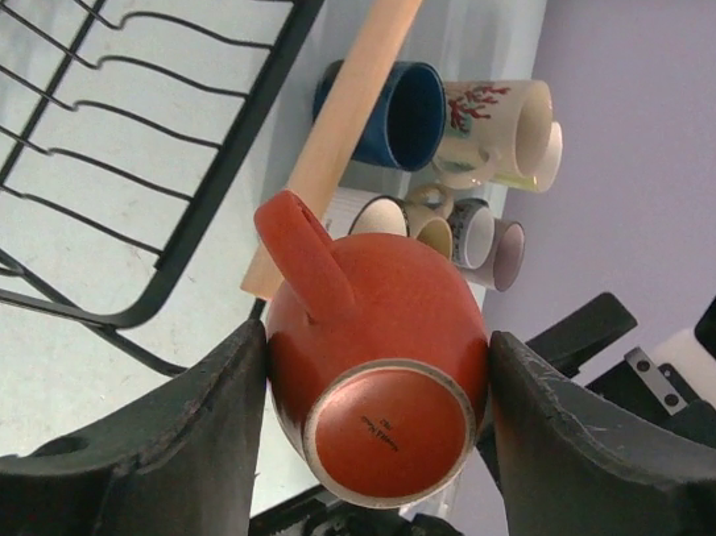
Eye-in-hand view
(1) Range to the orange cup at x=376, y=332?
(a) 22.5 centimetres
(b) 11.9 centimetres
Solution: b
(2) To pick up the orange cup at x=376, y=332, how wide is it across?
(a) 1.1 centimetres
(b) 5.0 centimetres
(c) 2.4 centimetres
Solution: b
